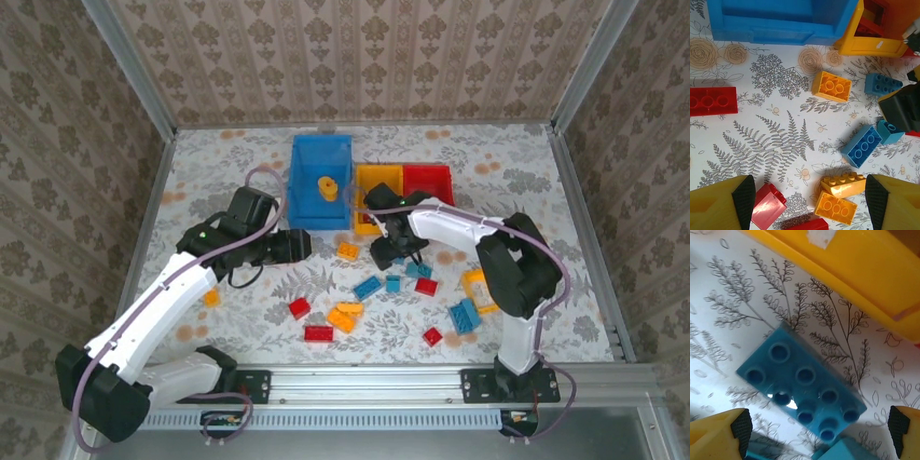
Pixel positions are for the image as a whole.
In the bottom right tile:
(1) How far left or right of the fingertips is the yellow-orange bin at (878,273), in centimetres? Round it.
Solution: 2 right
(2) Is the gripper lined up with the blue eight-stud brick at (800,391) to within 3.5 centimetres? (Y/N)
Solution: Y.
